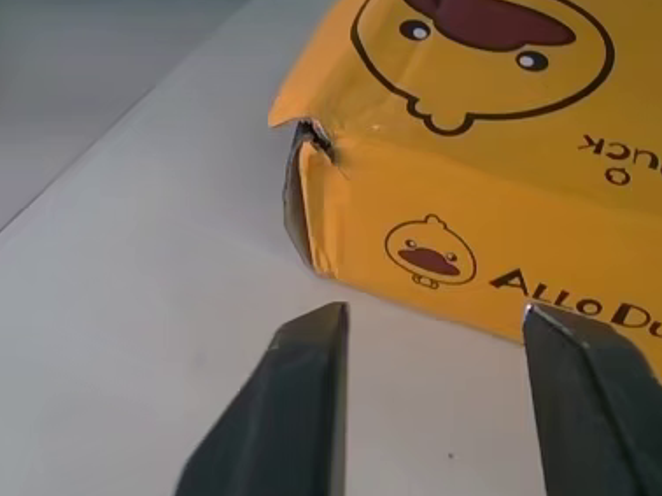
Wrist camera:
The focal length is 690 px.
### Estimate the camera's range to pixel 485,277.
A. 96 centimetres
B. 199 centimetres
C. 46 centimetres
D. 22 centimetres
D.

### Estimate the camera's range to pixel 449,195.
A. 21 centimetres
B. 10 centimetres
A.

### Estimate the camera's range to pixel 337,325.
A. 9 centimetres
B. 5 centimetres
A.

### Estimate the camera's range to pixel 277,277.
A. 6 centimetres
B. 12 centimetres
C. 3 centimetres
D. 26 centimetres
D.

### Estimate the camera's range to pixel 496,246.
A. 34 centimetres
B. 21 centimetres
B.

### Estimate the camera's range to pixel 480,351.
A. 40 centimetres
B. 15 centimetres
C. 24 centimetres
C.

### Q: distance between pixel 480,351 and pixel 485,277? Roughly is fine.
3 centimetres.

